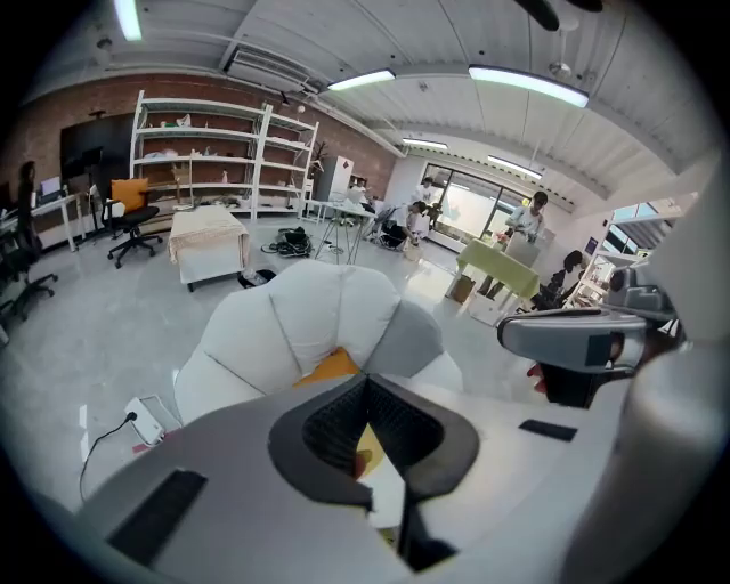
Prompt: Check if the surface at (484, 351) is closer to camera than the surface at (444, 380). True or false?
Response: false

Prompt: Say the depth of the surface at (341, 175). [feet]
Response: 11.7 feet

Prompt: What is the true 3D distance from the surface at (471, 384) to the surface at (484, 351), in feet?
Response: 1.6 feet

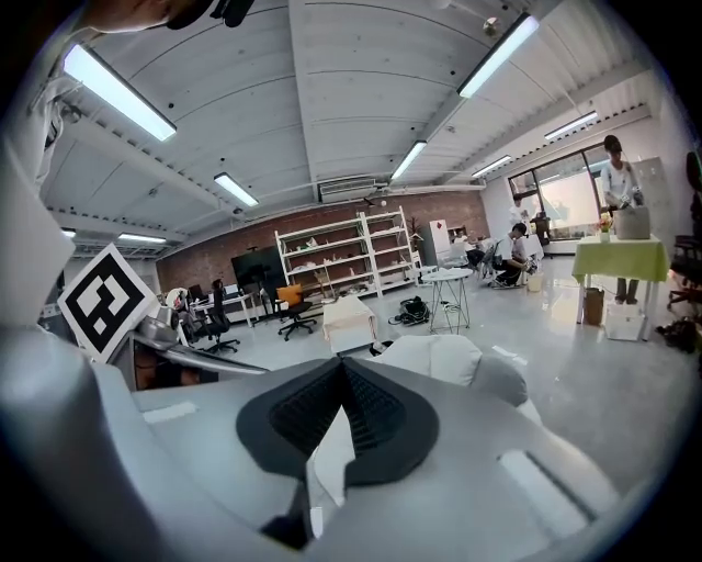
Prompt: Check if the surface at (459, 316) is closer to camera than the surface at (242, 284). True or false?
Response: true

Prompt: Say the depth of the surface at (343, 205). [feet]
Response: 13.6 feet

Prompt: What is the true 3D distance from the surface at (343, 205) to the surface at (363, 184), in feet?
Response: 2.7 feet

